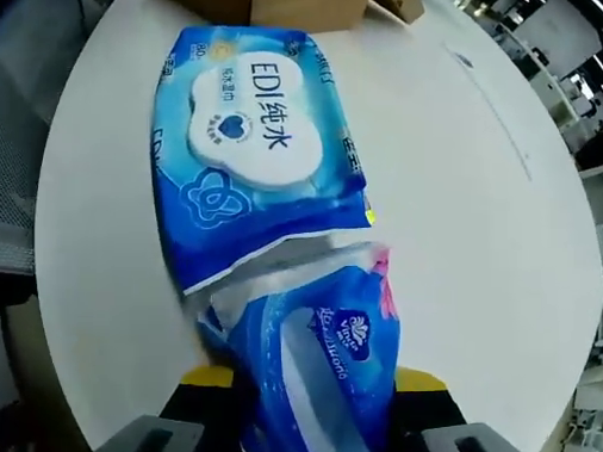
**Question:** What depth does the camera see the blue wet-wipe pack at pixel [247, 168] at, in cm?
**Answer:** Around 11.8 centimetres.

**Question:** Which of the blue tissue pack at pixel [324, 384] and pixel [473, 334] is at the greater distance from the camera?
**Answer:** Pixel [473, 334].

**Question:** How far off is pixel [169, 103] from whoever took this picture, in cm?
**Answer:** Around 12.4 centimetres.

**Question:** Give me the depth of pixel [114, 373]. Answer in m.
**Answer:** Around 0.098 metres.

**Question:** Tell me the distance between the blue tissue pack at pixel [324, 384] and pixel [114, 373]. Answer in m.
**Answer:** Around 0.127 metres.

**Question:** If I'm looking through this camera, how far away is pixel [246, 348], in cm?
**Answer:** Around 7.6 centimetres.

